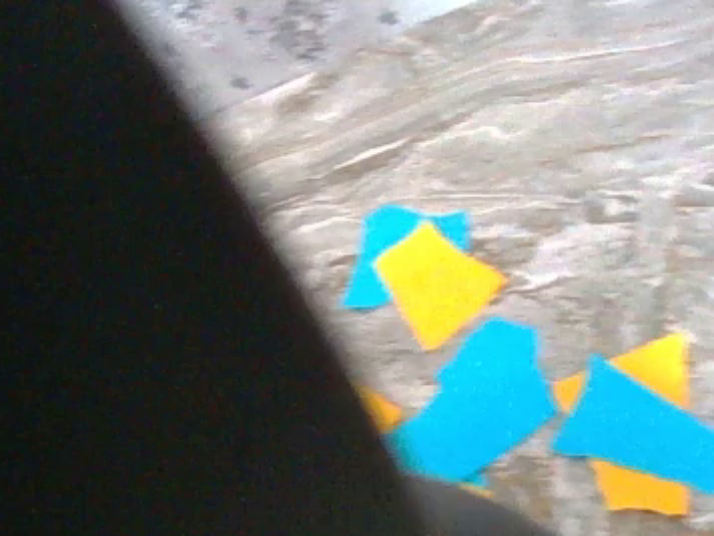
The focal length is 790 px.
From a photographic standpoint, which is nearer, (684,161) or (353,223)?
(684,161)

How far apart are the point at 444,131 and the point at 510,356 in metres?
0.166

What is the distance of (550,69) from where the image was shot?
470 millimetres

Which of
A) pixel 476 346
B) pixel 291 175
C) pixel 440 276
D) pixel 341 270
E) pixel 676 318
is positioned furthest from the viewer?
pixel 291 175

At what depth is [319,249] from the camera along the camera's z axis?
460 millimetres

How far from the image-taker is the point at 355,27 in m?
0.551

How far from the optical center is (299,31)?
55.1 centimetres

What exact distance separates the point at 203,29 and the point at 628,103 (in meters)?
0.285

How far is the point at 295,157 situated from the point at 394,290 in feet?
0.484

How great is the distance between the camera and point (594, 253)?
1.244 ft

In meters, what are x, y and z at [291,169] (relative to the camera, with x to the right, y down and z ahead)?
(-0.043, -0.063, 0.516)

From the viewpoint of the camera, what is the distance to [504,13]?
52.0 cm

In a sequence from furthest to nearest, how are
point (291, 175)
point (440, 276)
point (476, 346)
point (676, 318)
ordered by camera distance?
point (291, 175)
point (440, 276)
point (476, 346)
point (676, 318)

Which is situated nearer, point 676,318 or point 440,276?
point 676,318

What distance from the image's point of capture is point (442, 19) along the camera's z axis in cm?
54.4

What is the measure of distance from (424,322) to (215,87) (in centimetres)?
27.9

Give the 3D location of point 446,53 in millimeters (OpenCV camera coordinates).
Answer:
(57, -137, 520)

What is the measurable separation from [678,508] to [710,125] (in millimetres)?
199

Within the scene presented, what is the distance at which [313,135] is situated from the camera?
20.79 inches

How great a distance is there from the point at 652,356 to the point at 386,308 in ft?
0.446

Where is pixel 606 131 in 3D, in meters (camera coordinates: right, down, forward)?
(0.131, -0.071, 0.423)

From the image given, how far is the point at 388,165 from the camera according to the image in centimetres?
47.9
